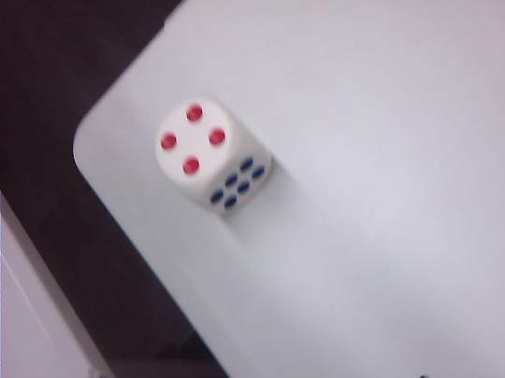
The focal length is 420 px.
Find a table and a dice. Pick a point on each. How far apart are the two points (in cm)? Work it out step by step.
Table: at (421, 181), depth ≈ 40.1 cm
Dice: at (209, 152), depth ≈ 36.6 cm
Difference across the image ≈ 19.2 cm
Depth difference = 40.1 - 36.6 = 3.5 cm
Total distance = sqrt(difference across the image^2 + depth difference^2) = sqrt(19.2^2 + 3.5^2) = 19.5 cm
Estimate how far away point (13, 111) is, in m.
1.638
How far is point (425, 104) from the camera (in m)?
0.415
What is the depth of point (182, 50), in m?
0.508
